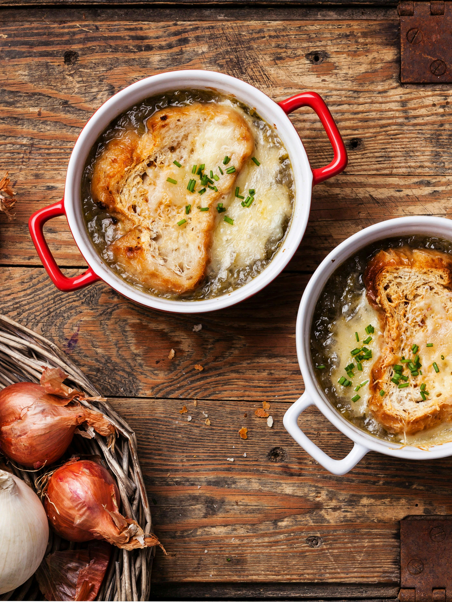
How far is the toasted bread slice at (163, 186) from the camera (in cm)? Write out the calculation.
Edges: (172, 107), (172, 293)
Actual size ≈ 10.3 cm
Size in the image = 293 - 107 = 186 px
Focal length ≈ 1320 px
Distance = focal length · actual size / size in the image = 1320 · 10.3 / 186 = 73.1 cm
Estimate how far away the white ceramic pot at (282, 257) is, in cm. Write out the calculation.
Edges: (28, 217), (308, 217)
Actual size ≈ 15.4 cm
Size in the image = 308 - 28 = 280 px
Distance = focal length · actual size / size in the image = 1320 · 15.4 / 280 = 72.6 cm
